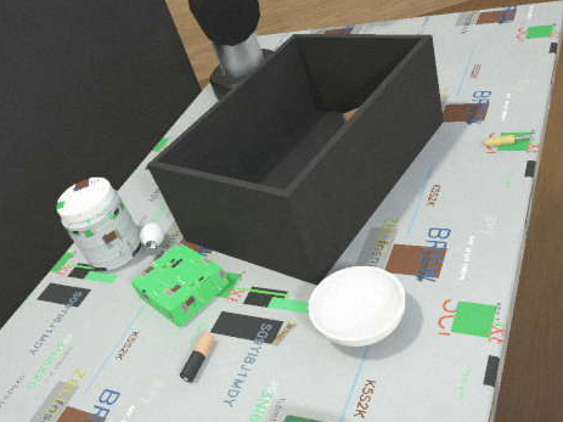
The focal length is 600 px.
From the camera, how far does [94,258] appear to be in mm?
714

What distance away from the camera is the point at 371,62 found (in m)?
0.770

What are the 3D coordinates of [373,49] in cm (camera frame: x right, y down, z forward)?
(11.4, -20.1, 75.4)

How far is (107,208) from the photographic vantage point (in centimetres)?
69.0

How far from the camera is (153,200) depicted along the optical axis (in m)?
0.829

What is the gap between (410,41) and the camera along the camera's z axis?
71.8 centimetres

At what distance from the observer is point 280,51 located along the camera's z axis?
795mm

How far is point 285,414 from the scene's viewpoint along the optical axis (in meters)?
0.514

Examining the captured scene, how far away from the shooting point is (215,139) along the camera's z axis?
2.400ft

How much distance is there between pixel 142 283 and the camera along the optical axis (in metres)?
0.653

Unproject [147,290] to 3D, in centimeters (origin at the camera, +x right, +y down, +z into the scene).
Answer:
(-14.6, 8.6, 64.3)
